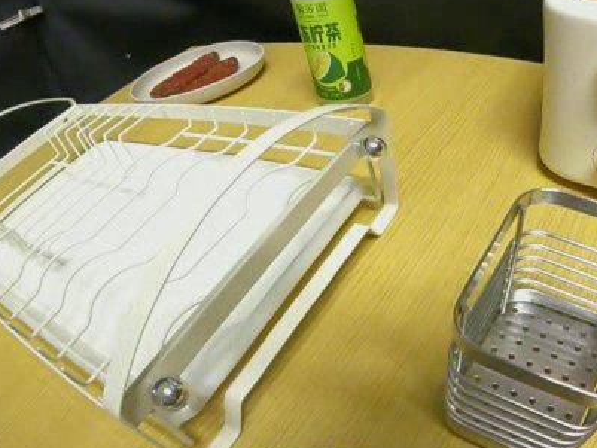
camera-to-point at x=37, y=73 distance (mm): 977
camera range to the point at x=444, y=2 (mm): 606
range to the point at x=584, y=29 (mm): 249
